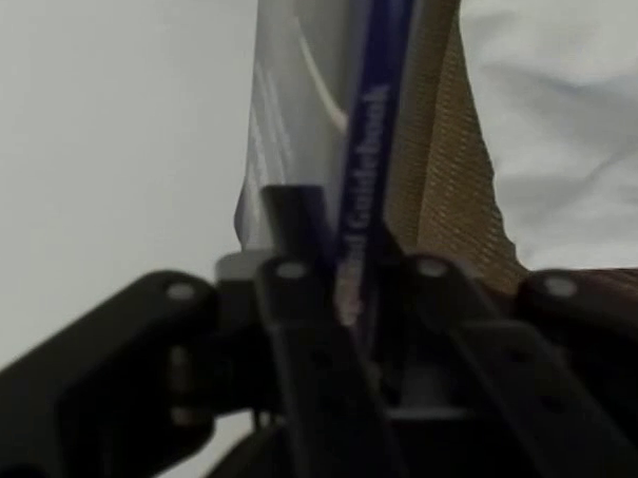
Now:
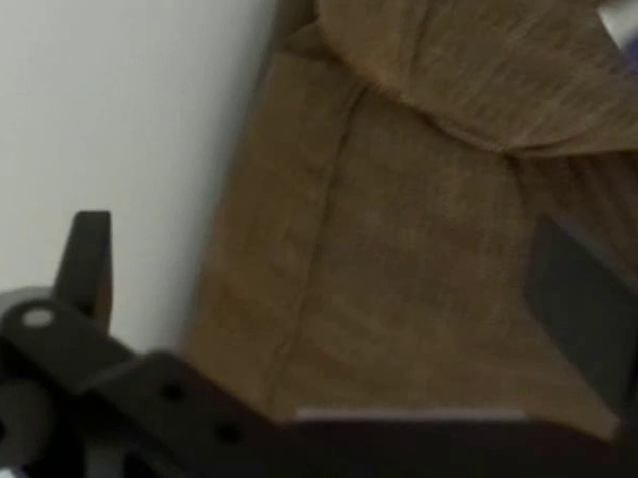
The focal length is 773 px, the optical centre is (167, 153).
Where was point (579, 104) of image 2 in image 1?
out of view
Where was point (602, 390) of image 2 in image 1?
on the gripper
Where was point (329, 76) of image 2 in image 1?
hidden
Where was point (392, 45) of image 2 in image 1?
hidden
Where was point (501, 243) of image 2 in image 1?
out of view
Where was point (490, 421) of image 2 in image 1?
on the gripper
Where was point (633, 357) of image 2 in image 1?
on the gripper
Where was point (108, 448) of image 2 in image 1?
on the gripper
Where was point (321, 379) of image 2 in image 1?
out of view
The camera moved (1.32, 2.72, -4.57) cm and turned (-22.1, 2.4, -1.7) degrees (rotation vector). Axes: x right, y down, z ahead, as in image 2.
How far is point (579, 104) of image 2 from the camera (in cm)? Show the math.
In image 1: out of view, so can't triangulate
Depth by eye: about 37.7 cm
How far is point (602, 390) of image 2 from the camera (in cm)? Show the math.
In image 1: it moves with the camera, so can't triangulate
Depth by eye: about 13.1 cm
